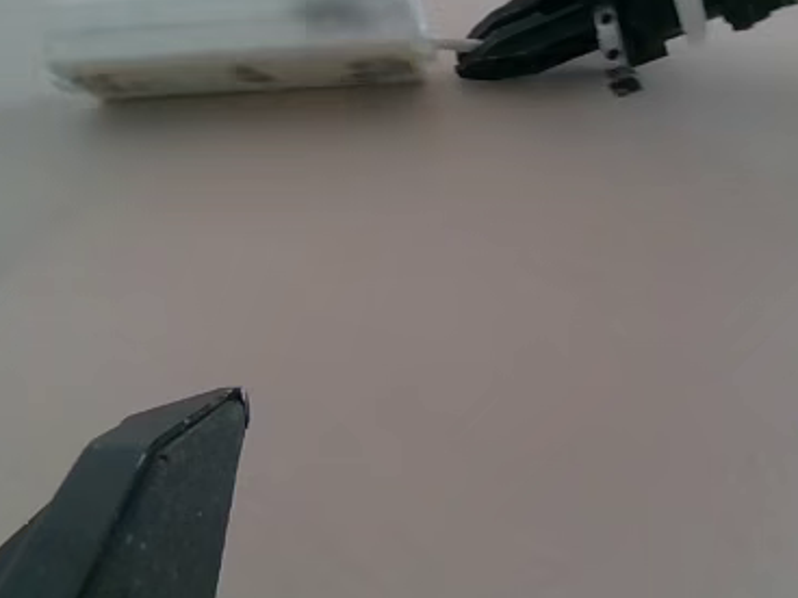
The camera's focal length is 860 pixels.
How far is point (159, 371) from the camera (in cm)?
31.3
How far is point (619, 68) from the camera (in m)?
0.396
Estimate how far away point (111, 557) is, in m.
0.065
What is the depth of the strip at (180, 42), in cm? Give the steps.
Real span ≈ 19.2 cm
Edge pixels: (44, 50), (427, 28)
Apparent span = √((427 − 44)² + (50 − 28)²) = 384 px
Distance from the camera = focal length × real span / apparent span = 860 × 19.2 / 384 = 43.0 cm
